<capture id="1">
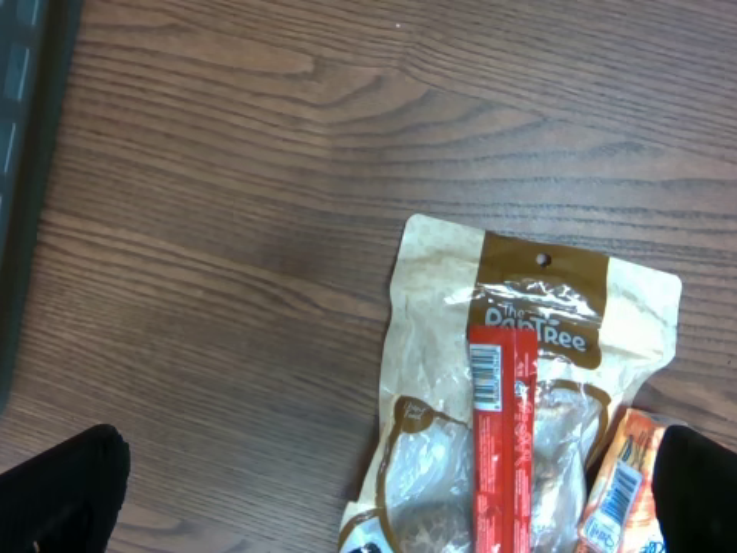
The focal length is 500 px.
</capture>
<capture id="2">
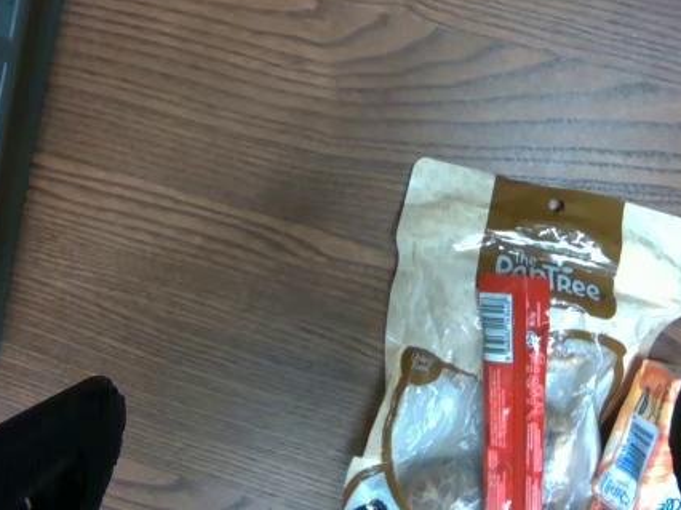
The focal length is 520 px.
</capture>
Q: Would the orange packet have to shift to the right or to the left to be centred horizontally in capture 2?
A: left
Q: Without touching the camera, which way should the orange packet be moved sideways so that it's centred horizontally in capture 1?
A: left
